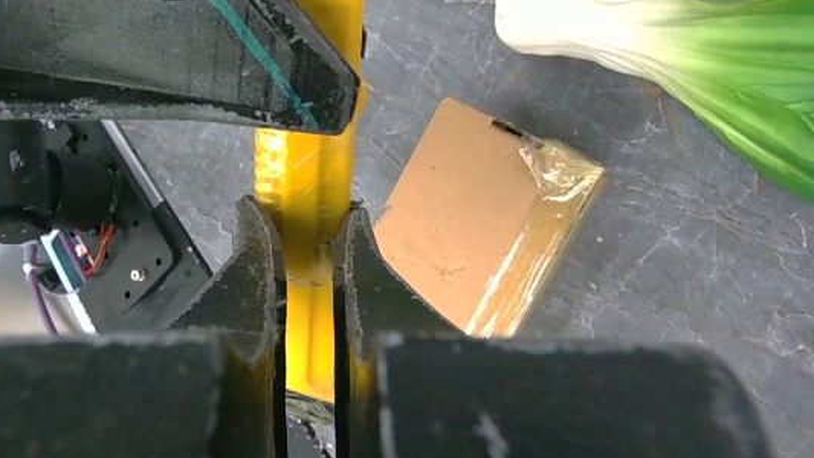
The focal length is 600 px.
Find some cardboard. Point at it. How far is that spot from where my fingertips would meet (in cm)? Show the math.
Where the fingertips would meet: pixel (313, 220), depth: about 14.9 cm
Cardboard: pixel (489, 203), depth: about 31.3 cm
Ahead = object depth - fingertip depth = 31.3 - 14.9 = 16.4 cm
Right of the fingertips: about 9.0 cm
Down from the fingertips: about 1.1 cm
Total distance = sqrt(ahead^2 + right^2 + down^2) = sqrt(16.4^2 + 9.0^2 + 1.1^2) = 18.7 cm
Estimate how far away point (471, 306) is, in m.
0.309
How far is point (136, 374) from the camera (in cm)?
3.4
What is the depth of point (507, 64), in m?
0.373
